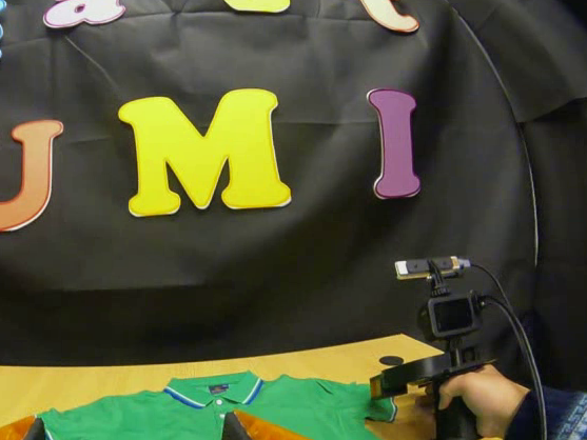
[INFO] the surface at (335, 56) camera range: 745 millimetres
[INFO] the surface at (327, 170) z distance from camera: 692 millimetres
[INFO] proximity winner the surface at (374, 431) vs the surface at (108, 211): The surface at (374, 431)
[INFO] camera-nearest of the surface at (111, 385) and the surface at (25, 170): The surface at (111, 385)
